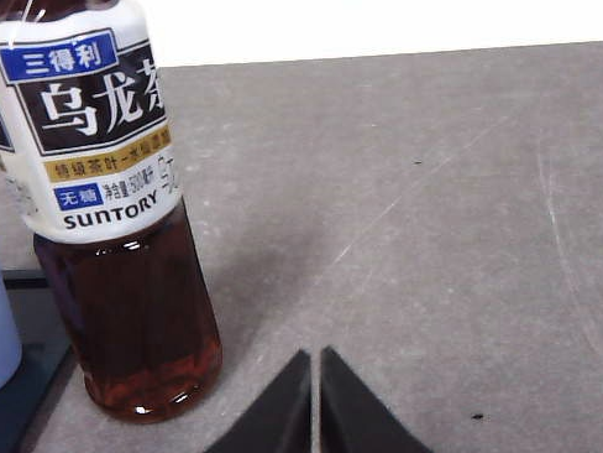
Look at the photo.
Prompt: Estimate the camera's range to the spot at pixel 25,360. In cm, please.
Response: 28.6 cm.

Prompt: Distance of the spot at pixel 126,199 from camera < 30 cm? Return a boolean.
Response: True

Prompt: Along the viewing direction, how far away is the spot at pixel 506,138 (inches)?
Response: 18.5 in.

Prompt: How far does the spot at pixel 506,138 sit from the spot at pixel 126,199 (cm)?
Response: 37.0 cm.

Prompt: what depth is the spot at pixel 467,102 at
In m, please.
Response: 0.543 m.

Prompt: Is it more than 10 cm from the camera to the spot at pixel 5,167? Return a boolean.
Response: True

